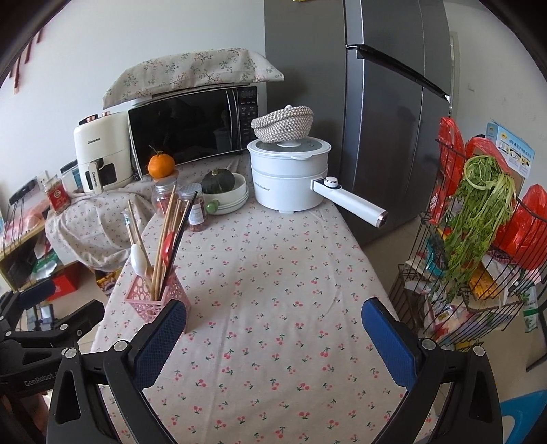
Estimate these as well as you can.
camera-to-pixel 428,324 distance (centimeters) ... 34.7
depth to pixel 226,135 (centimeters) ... 65.7
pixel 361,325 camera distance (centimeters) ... 31.8
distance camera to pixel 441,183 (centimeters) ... 33.6
